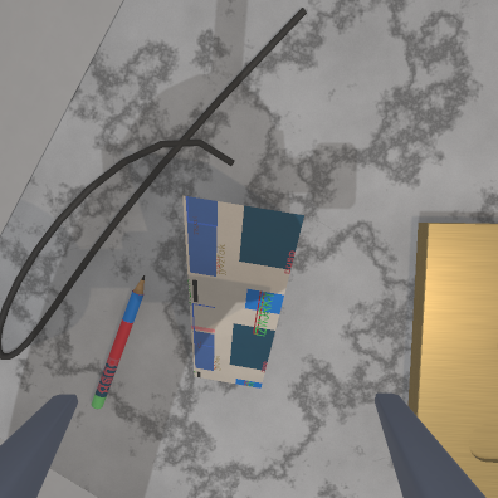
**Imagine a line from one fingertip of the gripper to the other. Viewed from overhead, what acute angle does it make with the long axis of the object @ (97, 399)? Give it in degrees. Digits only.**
68

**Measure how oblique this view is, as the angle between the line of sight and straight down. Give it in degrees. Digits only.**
6

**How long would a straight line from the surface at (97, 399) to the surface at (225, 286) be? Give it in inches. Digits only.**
6.1

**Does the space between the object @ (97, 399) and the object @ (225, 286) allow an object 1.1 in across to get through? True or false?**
True

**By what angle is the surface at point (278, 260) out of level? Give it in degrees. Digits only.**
42

